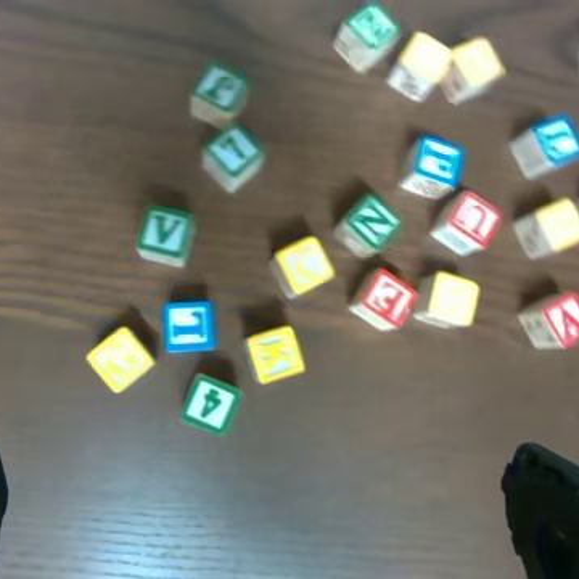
To be level with the blue-faced cube at (433, 163), the gripper must still advance 29.4 cm.
The gap from the gripper tips to the yellow block at (119, 359) is around 24.0 cm.
In this image, the blue-faced cube at (433, 163) sits on the gripper's right.
